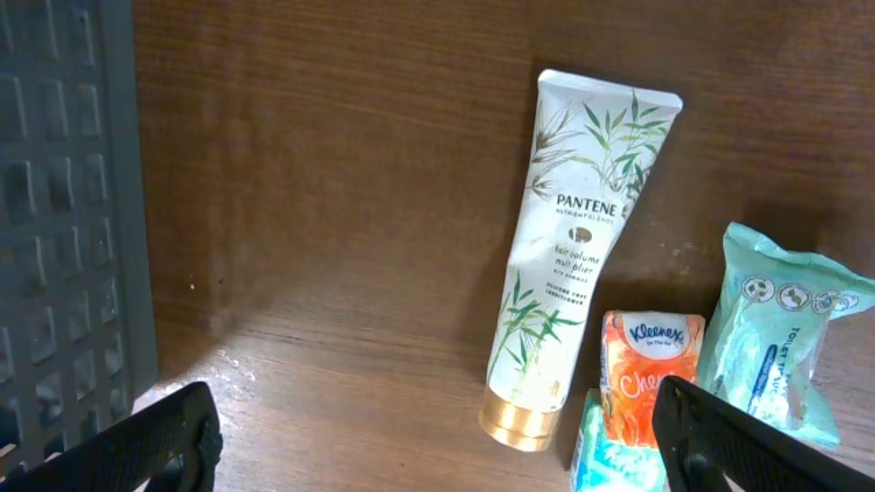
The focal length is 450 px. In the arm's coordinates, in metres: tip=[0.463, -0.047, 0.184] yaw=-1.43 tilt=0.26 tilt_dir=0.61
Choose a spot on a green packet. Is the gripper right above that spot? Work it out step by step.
Green packet: at (790, 291)
Spot straight below the gripper: (474, 234)
Gap right in the image ≈ 0.163 m
Gap up in the image ≈ -0.016 m
Image right, in the arm's axes = (cos(yaw), sin(yaw)) = (cos(-1.43), sin(-1.43)) = (0.140, -0.990)
Image up, in the arm's axes = (-sin(yaw), cos(yaw)) = (0.990, 0.140)
Move = gap right · image right + gap up · image up = 0.163 · (0.140, -0.990) + (-0.016) · (0.990, 0.140) = (0.007, -0.164) m
Target = tip + move = (0.463, -0.047) + (0.007, -0.164) = (0.470, -0.211) m
Distance to move = √(0.007² + (-0.164)²) = 0.164 m
Lined up (within 0.02 m)? 0.164 ≥ 0.02, so no
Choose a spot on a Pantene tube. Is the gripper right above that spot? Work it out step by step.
Pantene tube: at (603, 120)
Spot straight below the gripper: (474, 234)
Gap right in the image ≈ 0.068 m
Gap up in the image ≈ 0.068 m
Image right, in the arm's axes = (cos(yaw), sin(yaw)) = (cos(-1.43), sin(-1.43)) = (0.140, -0.990)
Image up, in the arm's axes = (-sin(yaw), cos(yaw)) = (0.990, 0.140)
Move = gap right · image right + gap up · image up = 0.068 · (0.140, -0.990) + 0.068 · (0.990, 0.140) = (0.077, -0.058) m
Target = tip + move = (0.463, -0.047) + (0.077, -0.058) = (0.540, -0.105) m
Distance to move = √(0.077² + (-0.058)²) = 0.096 m
Lined up (within 0.02 m)? 0.096 ≥ 0.02, so no
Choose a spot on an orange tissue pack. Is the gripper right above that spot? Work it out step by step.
Orange tissue pack: at (651, 340)
Spot straight below the gripper: (474, 234)
Gap right in the image ≈ 0.104 m
Gap up in the image ≈ -0.052 m
Image right, in the arm's axes = (cos(yaw), sin(yaw)) = (cos(-1.43), sin(-1.43)) = (0.140, -0.990)
Image up, in the arm's axes = (-sin(yaw), cos(yaw)) = (0.990, 0.140)
Move = gap right · image right + gap up · image up = 0.104 · (0.140, -0.990) + (-0.052) · (0.990, 0.140) = (-0.037, -0.110) m
Target = tip + move = (0.463, -0.047) + (-0.037, -0.110) = (0.426, -0.157) m
Distance to move = √((-0.037)² + (-0.110)²) = 0.116 m
Lined up (within 0.02 m)? 0.116 ≥ 0.02, so no
